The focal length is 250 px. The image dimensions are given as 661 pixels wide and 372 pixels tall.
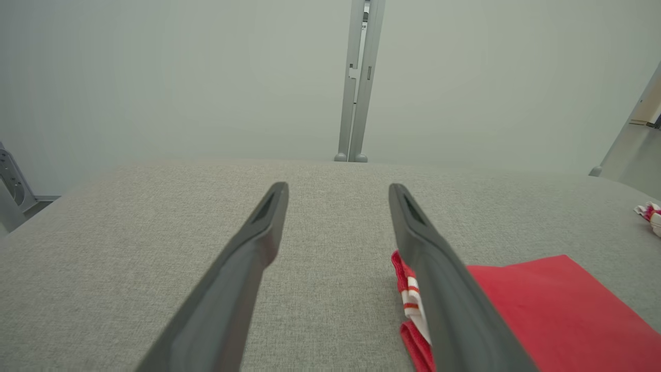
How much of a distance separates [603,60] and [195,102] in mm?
1221

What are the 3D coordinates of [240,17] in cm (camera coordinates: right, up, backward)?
(-21.7, 38.9, -60.1)

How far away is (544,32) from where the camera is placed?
671 millimetres

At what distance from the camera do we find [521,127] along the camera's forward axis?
0.814m

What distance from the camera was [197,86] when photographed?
0.668 m

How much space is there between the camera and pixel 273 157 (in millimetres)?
784

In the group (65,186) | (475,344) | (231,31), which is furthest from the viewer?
(65,186)

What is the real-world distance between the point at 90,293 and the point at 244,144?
1.941ft

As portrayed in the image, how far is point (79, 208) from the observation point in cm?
30.3

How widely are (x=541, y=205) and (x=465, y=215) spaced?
0.490ft

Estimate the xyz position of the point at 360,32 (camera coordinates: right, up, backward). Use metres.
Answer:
(0.078, 0.374, -0.644)

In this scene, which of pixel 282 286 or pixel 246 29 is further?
pixel 246 29

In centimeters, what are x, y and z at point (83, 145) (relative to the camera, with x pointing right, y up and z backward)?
(-71.7, 9.4, -70.6)

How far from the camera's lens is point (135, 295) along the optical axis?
20.9 centimetres

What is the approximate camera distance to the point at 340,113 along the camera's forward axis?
748 mm

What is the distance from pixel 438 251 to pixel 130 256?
0.953ft

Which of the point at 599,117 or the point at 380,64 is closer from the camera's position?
the point at 380,64

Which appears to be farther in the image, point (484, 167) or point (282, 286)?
point (484, 167)

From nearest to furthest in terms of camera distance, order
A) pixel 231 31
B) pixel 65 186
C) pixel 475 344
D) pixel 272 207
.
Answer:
pixel 475 344, pixel 272 207, pixel 231 31, pixel 65 186

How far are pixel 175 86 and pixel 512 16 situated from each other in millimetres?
915

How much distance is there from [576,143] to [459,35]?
0.630m

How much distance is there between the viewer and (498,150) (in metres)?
0.852

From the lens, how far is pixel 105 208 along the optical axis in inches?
12.00
